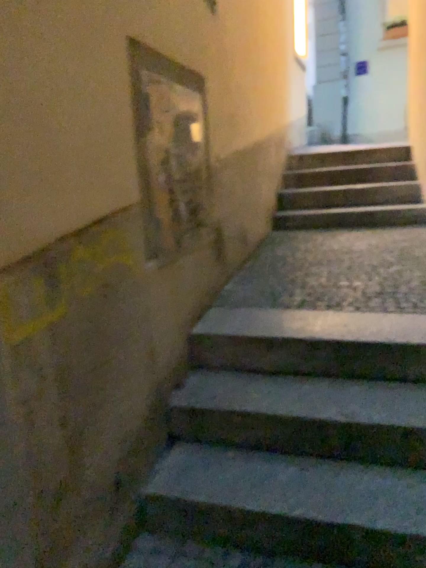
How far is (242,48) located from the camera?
149 inches

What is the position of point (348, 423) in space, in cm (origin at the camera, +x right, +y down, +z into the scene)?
(50, 54, 176)

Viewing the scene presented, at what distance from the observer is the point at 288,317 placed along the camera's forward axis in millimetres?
2328

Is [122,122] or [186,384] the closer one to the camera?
[122,122]

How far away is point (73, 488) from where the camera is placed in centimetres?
141

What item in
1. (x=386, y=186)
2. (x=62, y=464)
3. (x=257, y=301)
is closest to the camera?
(x=62, y=464)

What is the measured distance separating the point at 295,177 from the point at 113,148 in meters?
3.58

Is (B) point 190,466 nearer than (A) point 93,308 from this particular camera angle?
No

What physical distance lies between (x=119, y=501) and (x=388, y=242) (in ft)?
8.98

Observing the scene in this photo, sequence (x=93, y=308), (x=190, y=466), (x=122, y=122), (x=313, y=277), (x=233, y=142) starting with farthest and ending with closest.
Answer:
1. (x=233, y=142)
2. (x=313, y=277)
3. (x=190, y=466)
4. (x=122, y=122)
5. (x=93, y=308)

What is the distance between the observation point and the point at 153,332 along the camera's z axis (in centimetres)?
202

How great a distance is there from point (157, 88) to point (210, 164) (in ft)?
2.97

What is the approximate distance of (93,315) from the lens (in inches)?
59.9

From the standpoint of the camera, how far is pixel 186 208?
245cm

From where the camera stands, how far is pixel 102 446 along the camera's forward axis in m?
1.57

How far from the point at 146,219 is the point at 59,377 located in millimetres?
810

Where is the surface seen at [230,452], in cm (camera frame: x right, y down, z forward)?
(7, 68, 187)

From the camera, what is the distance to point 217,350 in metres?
2.14

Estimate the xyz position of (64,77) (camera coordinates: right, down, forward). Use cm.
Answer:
(-41, -56, 134)

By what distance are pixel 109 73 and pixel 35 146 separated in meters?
0.57

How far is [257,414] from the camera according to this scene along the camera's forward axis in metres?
1.86

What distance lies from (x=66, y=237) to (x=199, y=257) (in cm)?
137

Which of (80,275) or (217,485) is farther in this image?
(217,485)
